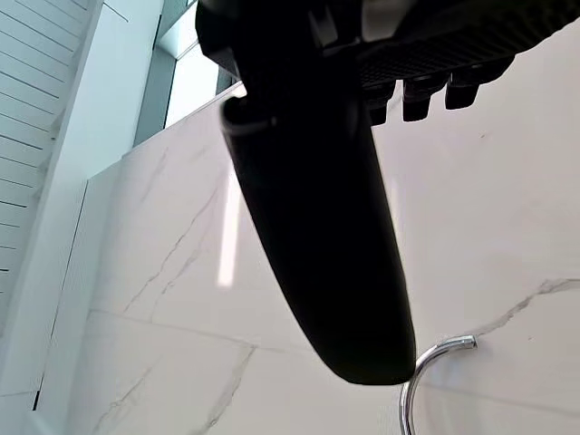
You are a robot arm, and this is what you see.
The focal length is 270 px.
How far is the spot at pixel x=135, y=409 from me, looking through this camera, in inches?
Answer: It's roughly 21.6 inches from the lens.
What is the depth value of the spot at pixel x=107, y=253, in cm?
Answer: Around 80.3 centimetres.
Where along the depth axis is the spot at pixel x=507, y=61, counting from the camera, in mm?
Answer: Approximately 70 millimetres.
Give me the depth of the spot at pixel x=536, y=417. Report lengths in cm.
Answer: Close to 20.3 centimetres.
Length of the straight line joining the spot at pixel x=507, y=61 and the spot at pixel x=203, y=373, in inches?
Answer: Approximately 20.4 inches.
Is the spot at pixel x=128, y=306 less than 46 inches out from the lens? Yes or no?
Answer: Yes.
